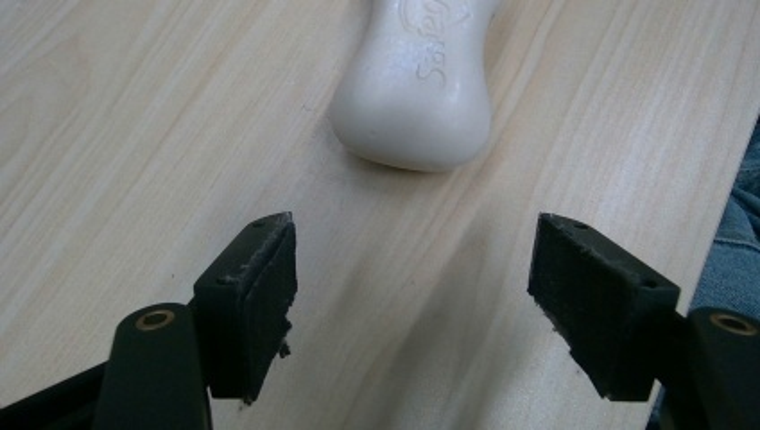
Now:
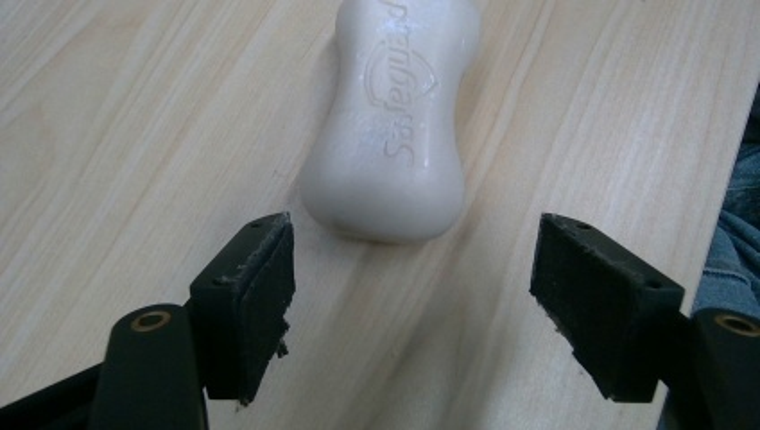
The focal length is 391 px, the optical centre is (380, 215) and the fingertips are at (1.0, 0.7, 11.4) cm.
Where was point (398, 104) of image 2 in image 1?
[431, 31]
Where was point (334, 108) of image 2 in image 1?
[367, 36]
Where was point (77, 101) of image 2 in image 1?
[113, 34]
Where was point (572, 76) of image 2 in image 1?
[599, 27]
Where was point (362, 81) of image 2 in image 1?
[397, 9]
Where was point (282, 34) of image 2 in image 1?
out of view
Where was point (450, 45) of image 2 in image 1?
out of view
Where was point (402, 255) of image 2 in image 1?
[426, 187]
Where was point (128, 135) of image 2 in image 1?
[161, 67]
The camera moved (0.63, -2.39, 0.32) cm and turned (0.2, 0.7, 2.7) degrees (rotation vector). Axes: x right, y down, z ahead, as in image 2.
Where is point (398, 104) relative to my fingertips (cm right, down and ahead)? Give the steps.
Match in image 1: (431, 31)
Lens distortion: small
Without the rotation = (431, 31) rotated by (-0.2, -0.7, -2.7) degrees = (417, 31)
Parallax in y = 31 - 104 = -73 px
Pixels from centre = 31 - 215 = -184 px
Depth = (focal length * move down - pixels from centre * move ahead) / parallax = (391 * (-2.39) - (-184) * 0.32) / (-73) = (-934.49 - (-58.88)) / (-73) = -875.61 / (-73) = 12.0 cm
Right of the camera = (x - centre x) * depth / focal length = (398 - 380) * 12.0 / 391 = 0.6 cm
Down from the camera = (y - centre y) * depth / focal length = (104 - 215) * 12.0 / 391 = -3.4 cm
From the fingertips = (right, down, depth) - fingertips = (0.6, -3.4, 12.0) - (1.0, 0.7, 11.4) = (-0.4, -4.1, 0.6) cm
Would the fingertips close on that exact spot? no
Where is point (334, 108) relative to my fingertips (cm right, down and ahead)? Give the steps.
Match in image 1: (367, 36)
Lens distortion: small
Without the rotation = (367, 36) rotated by (-0.2, -0.7, -2.7) degrees = (354, 38)
Parallax in y = 38 - 108 = -70 px
Pixels from centre = 38 - 215 = -177 px
Depth = (focal length * move down - pixels from centre * move ahead) / parallax = (391 * (-2.39) - (-177) * 0.32) / (-70) = (-934.49 - (-56.64)) / (-70) = -877.85 / (-70) = 12.5 cm
Right of the camera = (x - centre x) * depth / focal length = (334 - 380) * 12.5 / 391 = -1.5 cm
Down from the camera = (y - centre y) * depth / focal length = (108 - 215) * 12.5 / 391 = -3.4 cm
From the fingertips = (right, down, depth) - fingertips = (-1.5, -3.4, 12.5) - (1.0, 0.7, 11.4) = (-2.5, -4.1, 1.1) cm
Would the fingertips close on that exact spot? no
